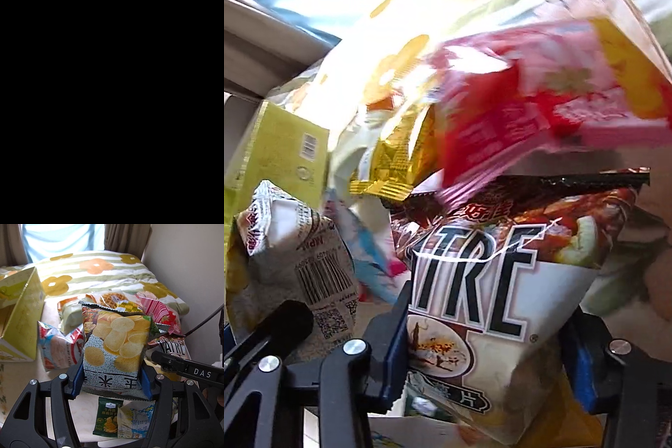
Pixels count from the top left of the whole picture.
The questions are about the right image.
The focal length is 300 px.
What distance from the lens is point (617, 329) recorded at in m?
0.13

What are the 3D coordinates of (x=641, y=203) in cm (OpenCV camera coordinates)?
(9.8, -1.0, 13.0)

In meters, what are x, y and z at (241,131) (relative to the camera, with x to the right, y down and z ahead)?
(-1.104, -0.465, 1.253)

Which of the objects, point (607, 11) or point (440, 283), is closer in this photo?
point (440, 283)

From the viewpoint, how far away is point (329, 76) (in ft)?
3.13

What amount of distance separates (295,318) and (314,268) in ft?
0.10

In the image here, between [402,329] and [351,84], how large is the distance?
0.89 meters

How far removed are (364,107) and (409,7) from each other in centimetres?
70.4

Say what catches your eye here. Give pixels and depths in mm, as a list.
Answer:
- pink strawberry bag [533,113]: 93 mm

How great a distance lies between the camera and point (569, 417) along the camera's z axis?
0.09 meters

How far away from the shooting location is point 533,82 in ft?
0.32

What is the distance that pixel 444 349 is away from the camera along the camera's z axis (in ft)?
0.28

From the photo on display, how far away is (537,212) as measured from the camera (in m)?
0.09

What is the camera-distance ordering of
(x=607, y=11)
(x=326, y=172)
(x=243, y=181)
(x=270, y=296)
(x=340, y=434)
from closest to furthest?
1. (x=340, y=434)
2. (x=270, y=296)
3. (x=607, y=11)
4. (x=243, y=181)
5. (x=326, y=172)

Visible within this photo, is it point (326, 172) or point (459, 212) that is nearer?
point (459, 212)

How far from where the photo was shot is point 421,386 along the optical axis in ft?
0.31

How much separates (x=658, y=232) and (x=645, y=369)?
3.50 inches

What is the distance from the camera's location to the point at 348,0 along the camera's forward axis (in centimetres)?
106.2
